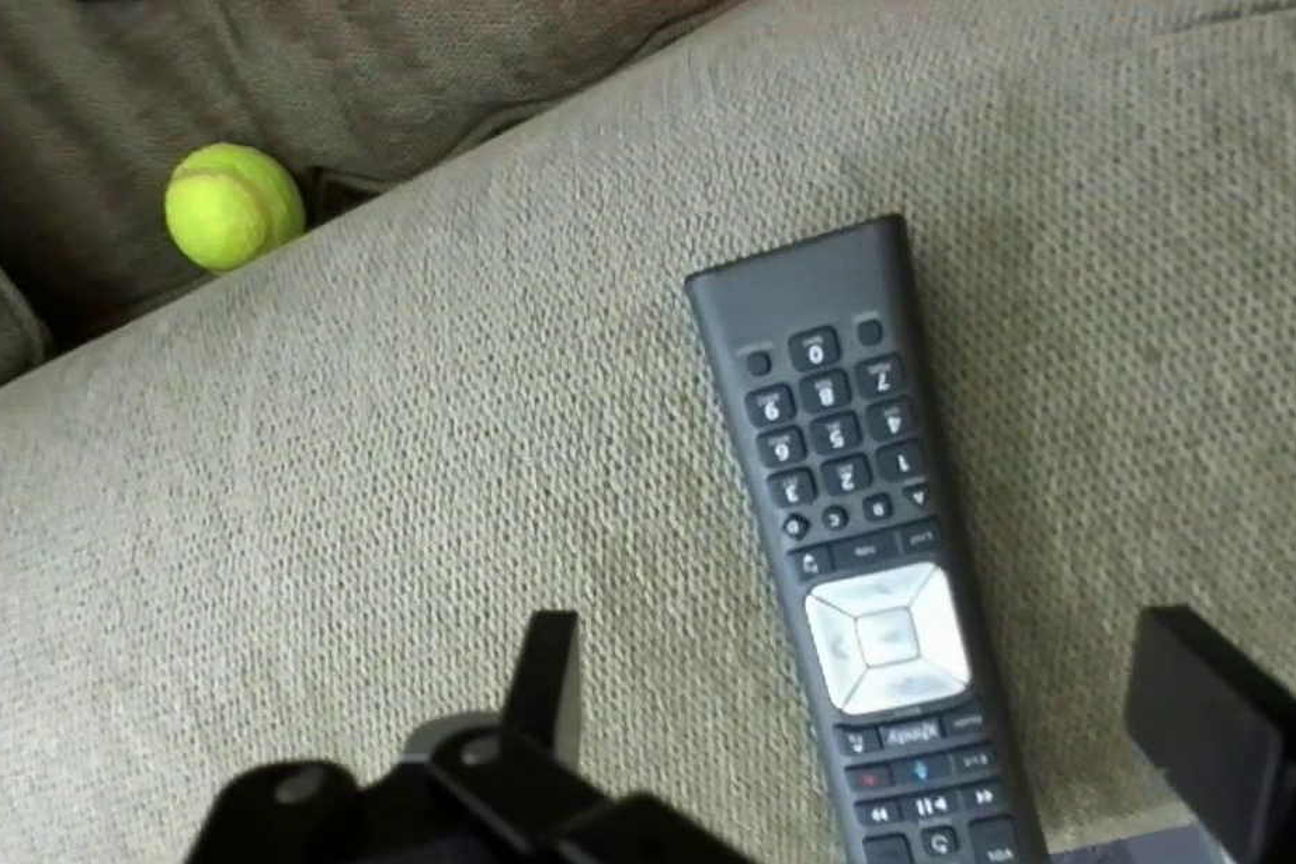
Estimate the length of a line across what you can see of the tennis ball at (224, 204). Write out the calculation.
Physical size: about 6.2 cm
Edges: (169, 233), (288, 173)
Size in pixels = sqrt((288 - 169)^2 + (233 - 173)^2) = 133 px
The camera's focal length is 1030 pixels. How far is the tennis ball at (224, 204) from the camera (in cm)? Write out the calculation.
Distance = focal length * physical size / size in pixels = 1030 * 6.2 / 133 = 48.0 cm
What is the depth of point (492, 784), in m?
0.108
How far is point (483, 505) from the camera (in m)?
0.277
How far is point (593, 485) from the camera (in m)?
0.268
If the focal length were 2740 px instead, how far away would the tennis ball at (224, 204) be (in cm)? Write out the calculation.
Distance = focal length * physical size / size in pixels = 2740 * 6.2 / 133 = 127.7 cm
